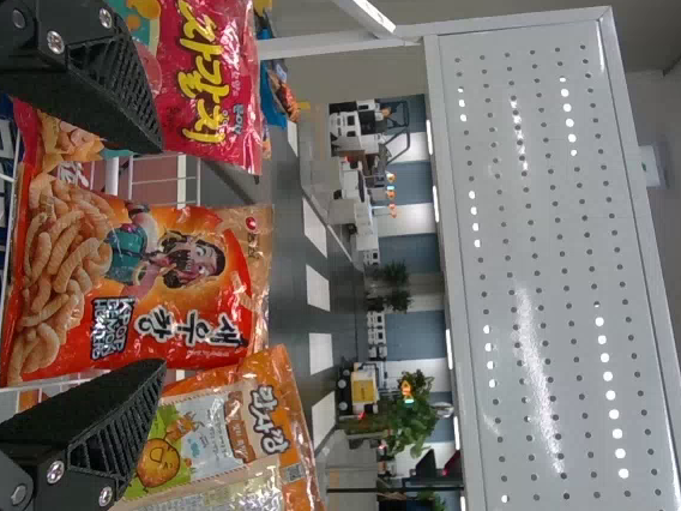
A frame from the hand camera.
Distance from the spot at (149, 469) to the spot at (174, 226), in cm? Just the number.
20.2
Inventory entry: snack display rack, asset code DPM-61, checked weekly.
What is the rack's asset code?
DPM-61
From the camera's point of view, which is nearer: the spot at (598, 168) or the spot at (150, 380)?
spot at (150, 380)
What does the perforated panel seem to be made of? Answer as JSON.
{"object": "perforated panel", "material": "painted metal"}
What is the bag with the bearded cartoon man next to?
It is next to other snack bags on the rack.
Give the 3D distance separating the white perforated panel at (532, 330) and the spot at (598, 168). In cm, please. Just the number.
16.7
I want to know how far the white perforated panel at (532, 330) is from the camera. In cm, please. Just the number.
42.3
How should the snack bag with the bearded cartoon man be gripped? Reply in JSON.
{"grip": "gentle", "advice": "Hold the bag lightly so the snacks inside are not crushed and the packaging does not tear."}
